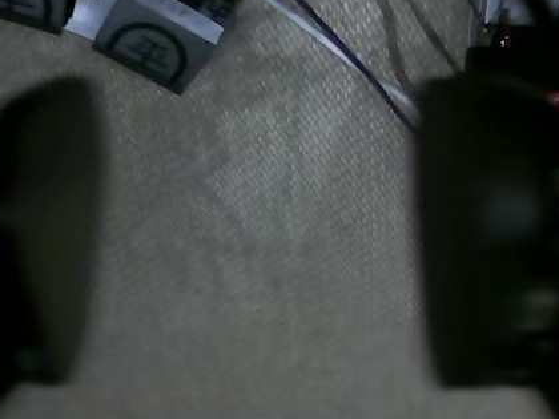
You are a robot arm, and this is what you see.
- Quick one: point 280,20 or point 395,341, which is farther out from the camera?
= point 395,341
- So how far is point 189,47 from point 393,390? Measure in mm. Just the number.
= 552
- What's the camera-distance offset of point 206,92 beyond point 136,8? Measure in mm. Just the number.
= 92
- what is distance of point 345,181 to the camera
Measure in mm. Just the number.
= 744
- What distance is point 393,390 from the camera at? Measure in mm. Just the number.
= 957
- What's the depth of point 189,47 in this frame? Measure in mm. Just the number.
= 611
